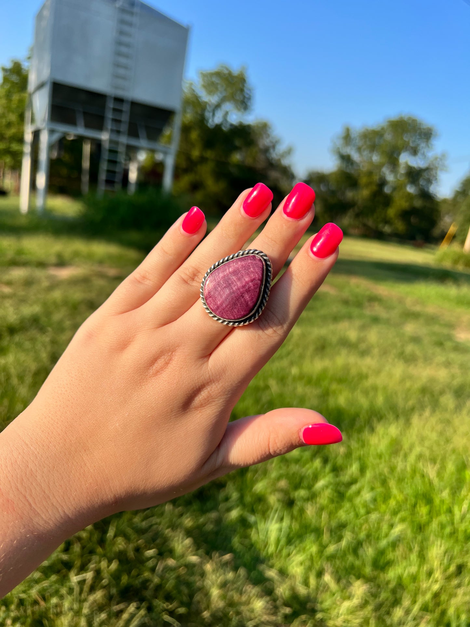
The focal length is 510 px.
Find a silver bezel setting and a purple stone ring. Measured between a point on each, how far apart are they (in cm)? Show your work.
Silver bezel setting: at (262, 292), depth ≈ 19.7 cm
Purple stone ring: at (237, 287), depth ≈ 19.4 cm
Offset across the image ≈ 1.0 cm
Depth offset = 19.7 - 19.4 = 0.3 cm
Total distance = √(offset across the image² + depth offset²) = √(1.0² + 0.3²) = 1.0 cm
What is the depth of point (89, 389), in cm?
19.6
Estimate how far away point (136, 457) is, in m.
0.190
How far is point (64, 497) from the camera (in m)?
0.178
